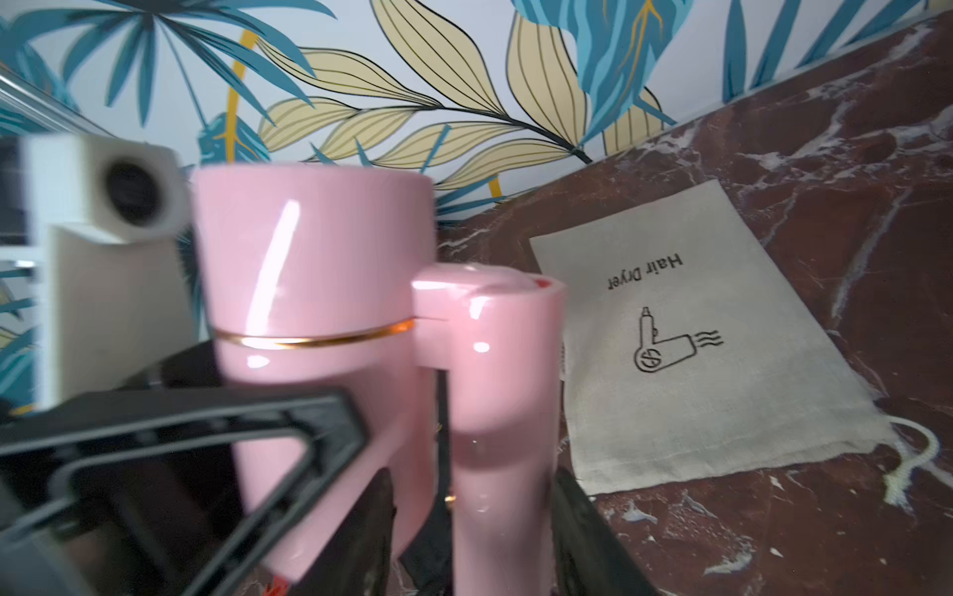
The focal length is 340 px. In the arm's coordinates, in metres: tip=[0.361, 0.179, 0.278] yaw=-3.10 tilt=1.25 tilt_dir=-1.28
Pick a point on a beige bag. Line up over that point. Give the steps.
Beige bag: pixel (696, 335)
Going straight down, the gripper lands at: (470, 484)
Error right in the picture ~ 0.074 m
Error up in the picture ~ 0.146 m
Picture right, in the arm's axes = (cos(yaw), sin(yaw)) = (cos(-3.10), sin(-3.10)) = (-0.999, -0.042)
Picture up, in the arm's axes = (-sin(yaw), cos(yaw)) = (0.042, -0.999)
Move = error right * picture right + error up * picture up = 0.074 * (-0.999, -0.042) + 0.146 * (0.042, -0.999) = (-0.068, -0.149) m
Target = tip + move = (0.361, 0.179) + (-0.068, -0.149) = (0.293, 0.030) m
Length of the move = sqrt((-0.068)**2 + (-0.149)**2) = 0.164 m
Lined up before the move (within 0.02 m)? 0.164 >= 0.02, so no
